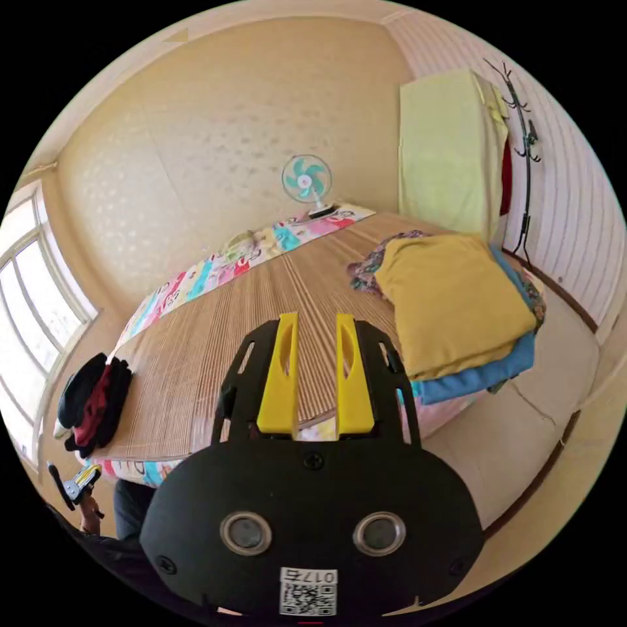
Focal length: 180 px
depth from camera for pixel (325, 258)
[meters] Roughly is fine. 0.76 m.
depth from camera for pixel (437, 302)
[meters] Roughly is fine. 0.31 m.
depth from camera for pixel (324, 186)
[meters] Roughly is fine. 1.17 m.
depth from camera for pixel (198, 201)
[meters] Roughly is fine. 1.23 m.
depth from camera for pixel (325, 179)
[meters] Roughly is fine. 1.13 m.
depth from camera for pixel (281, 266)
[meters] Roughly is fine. 0.85 m.
